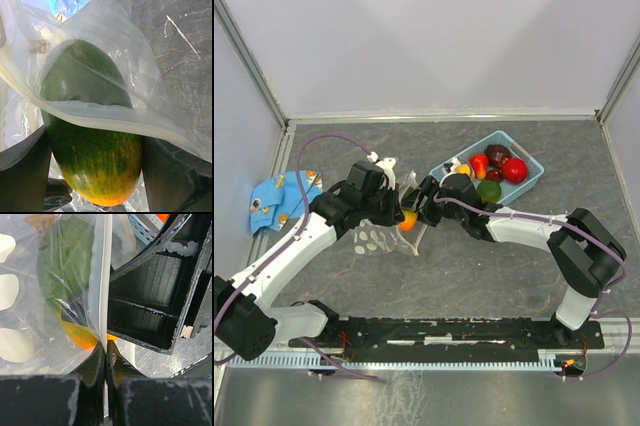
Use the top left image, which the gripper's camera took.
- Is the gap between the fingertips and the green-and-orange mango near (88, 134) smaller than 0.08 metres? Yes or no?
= Yes
